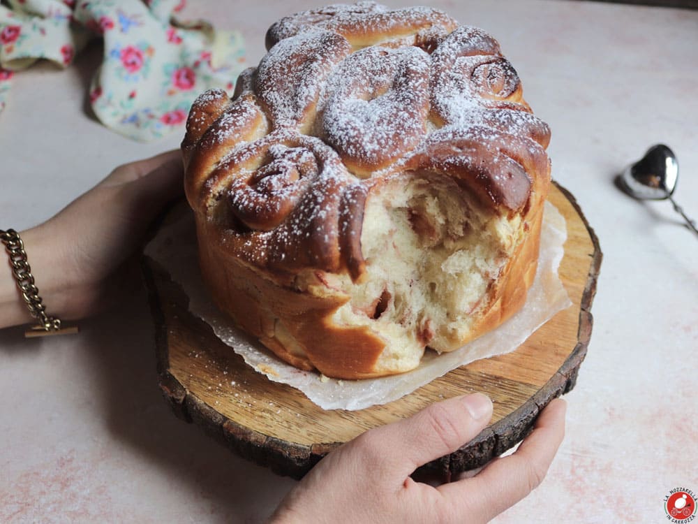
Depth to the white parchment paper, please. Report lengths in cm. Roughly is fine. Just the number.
60
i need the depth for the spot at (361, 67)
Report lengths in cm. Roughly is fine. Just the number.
61
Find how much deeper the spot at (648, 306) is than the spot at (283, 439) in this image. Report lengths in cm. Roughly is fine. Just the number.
15
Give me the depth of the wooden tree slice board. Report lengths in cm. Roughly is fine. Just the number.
58
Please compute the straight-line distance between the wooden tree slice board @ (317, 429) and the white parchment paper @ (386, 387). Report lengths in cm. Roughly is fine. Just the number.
5
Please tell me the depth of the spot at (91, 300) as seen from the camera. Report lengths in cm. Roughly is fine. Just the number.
69
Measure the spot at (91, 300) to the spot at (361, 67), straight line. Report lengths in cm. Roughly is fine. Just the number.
22
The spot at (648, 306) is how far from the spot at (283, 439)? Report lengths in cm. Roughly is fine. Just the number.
28
